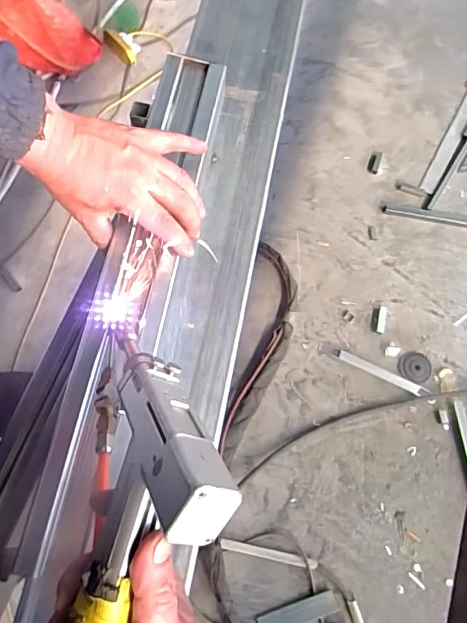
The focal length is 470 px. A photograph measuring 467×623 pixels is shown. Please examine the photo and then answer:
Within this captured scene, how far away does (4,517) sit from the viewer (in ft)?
1.73

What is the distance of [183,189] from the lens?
1.470ft

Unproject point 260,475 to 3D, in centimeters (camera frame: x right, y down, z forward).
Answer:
(7.4, 44.4, 127.2)

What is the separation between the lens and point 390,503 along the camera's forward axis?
4.128 feet

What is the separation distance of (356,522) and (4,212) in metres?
1.40

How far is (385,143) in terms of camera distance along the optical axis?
62.32 inches

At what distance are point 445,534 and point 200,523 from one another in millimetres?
1234

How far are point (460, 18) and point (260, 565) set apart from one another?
78.85 inches

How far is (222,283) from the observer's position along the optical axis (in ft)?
1.78

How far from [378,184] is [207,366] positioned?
123.8 cm

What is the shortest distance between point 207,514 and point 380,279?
4.266 ft

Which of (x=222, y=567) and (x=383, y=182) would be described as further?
(x=383, y=182)

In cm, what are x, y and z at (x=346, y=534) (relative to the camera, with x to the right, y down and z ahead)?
(29.8, 58.5, 123.4)

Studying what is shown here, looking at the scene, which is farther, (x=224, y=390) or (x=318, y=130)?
(x=318, y=130)

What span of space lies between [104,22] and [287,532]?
183.6 cm

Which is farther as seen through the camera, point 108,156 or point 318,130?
point 318,130

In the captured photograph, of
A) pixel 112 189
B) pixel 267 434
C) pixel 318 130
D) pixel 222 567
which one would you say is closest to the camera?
pixel 112 189

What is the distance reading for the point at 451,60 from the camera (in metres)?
1.68

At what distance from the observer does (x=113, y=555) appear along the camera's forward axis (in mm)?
278

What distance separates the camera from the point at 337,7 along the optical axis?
1783 millimetres

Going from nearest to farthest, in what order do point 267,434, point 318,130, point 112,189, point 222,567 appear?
point 112,189
point 222,567
point 267,434
point 318,130

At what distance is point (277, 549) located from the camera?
3.952ft

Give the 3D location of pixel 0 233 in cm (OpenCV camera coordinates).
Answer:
(-73.2, -24.6, 147.5)
